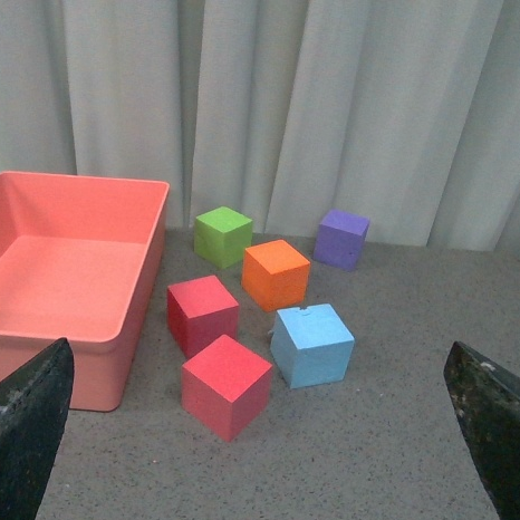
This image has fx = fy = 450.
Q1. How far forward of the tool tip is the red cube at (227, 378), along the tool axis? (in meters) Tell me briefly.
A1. Close to 0.212 meters.

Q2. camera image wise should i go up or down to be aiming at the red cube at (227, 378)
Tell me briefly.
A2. Direction: down.

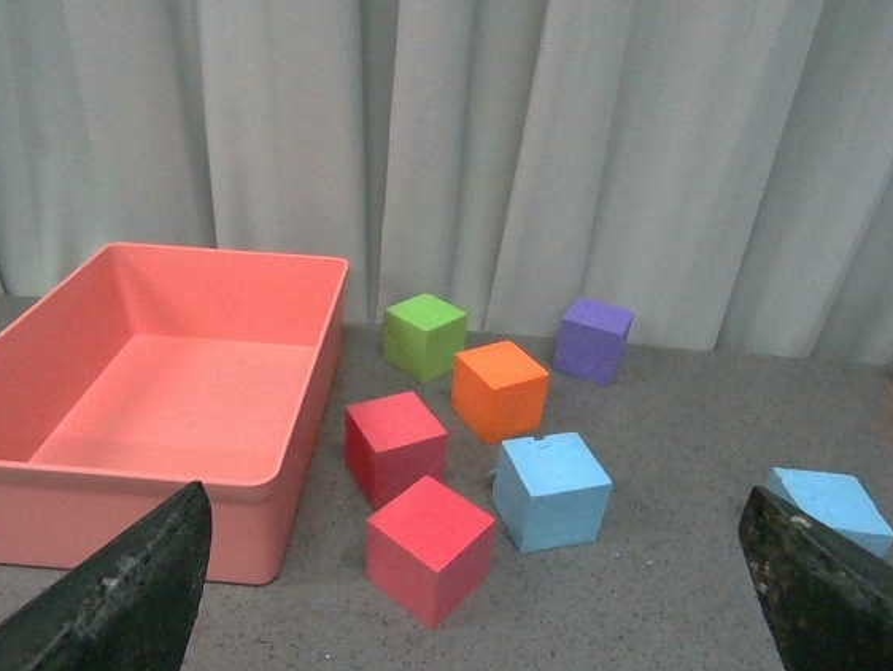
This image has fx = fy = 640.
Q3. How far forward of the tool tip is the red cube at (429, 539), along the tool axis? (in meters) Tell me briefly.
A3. Close to 0.212 meters.

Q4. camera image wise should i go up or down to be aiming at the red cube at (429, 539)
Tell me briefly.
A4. Direction: down.

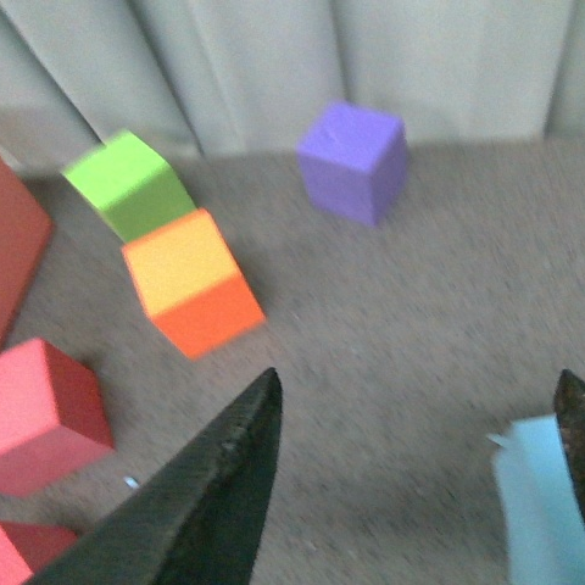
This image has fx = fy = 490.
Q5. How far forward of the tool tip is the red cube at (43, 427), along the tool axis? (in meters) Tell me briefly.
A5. Close to 0.103 meters.

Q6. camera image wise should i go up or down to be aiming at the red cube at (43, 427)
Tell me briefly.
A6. Direction: down.

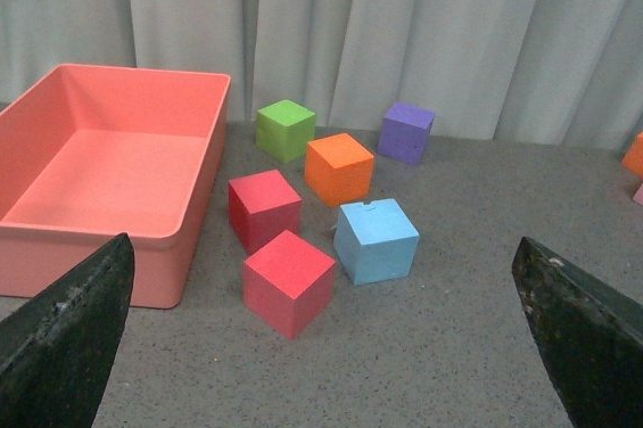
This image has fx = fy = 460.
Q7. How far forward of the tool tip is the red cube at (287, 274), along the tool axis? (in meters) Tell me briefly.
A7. Close to 0.212 meters.

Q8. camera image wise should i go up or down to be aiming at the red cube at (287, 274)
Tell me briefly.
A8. Direction: down.

